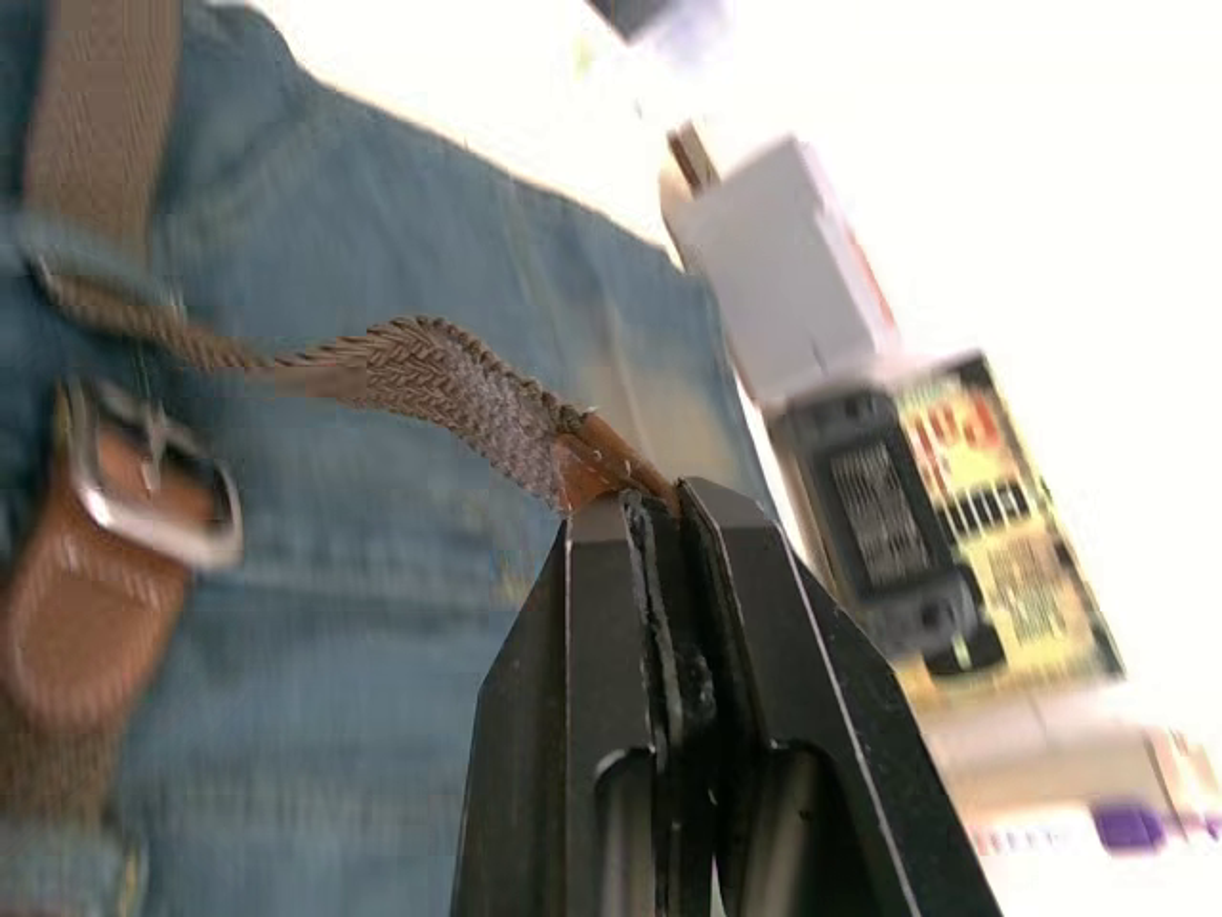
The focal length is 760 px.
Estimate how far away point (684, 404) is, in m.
0.497
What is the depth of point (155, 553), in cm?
16.1
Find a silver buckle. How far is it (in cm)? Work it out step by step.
Position in the image: (210, 545)
Opposite edges: (67, 436), (242, 523)
Apparent size = sqrt((242 - 67)^2 + (523 - 436)^2) = 195 px
Real size ≈ 4.2 cm
Distance from the camera = focal length * real size / apparent size = 760 * 4.2 / 195 = 16.4 cm
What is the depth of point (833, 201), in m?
0.579
